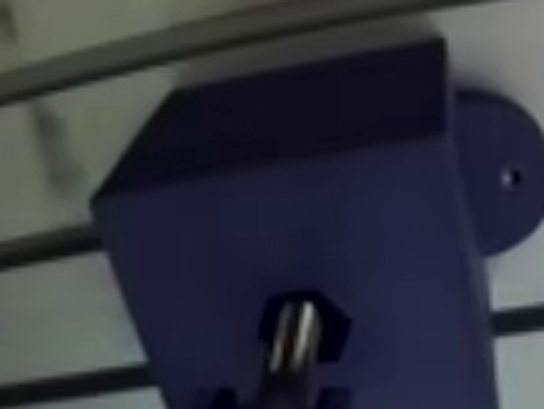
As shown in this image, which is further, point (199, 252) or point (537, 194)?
point (537, 194)

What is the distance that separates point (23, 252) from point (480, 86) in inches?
5.84

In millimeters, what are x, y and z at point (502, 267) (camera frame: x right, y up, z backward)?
(65, -18, -267)

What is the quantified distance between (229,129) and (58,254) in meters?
0.10

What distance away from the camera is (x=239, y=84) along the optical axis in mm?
248

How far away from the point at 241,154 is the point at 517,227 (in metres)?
0.09

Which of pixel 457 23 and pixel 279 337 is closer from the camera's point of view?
pixel 279 337

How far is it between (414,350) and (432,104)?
0.170 feet

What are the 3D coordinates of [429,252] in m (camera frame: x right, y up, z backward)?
(0.031, -0.009, -0.189)

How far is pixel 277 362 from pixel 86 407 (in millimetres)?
142

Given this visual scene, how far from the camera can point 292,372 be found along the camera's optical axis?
0.612ft

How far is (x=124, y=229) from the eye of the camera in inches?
7.82

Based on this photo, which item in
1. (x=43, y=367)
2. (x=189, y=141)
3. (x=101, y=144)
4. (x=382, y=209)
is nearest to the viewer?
(x=382, y=209)

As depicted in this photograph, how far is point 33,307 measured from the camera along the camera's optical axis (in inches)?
11.73

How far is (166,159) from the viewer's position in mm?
208

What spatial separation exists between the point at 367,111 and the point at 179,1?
0.237 ft

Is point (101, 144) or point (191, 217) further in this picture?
point (101, 144)

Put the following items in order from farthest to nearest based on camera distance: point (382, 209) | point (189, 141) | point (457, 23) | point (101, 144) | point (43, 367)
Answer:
point (43, 367) > point (101, 144) > point (457, 23) > point (189, 141) > point (382, 209)

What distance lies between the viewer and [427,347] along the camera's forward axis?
0.20 meters

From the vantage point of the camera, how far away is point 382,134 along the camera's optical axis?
0.19 metres

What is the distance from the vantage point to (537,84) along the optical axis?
0.24 meters

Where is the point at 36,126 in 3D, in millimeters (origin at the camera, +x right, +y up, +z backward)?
(-68, 23, -270)

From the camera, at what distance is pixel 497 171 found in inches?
9.58
